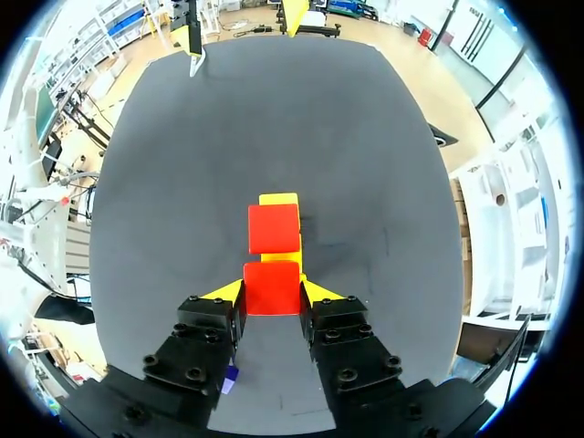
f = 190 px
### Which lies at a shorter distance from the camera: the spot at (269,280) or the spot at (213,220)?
spot at (269,280)

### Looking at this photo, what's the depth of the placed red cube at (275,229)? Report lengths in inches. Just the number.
4.5

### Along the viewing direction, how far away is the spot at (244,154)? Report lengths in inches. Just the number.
10.2

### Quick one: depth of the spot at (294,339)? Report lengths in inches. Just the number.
7.9

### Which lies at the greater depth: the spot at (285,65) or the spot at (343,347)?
spot at (285,65)

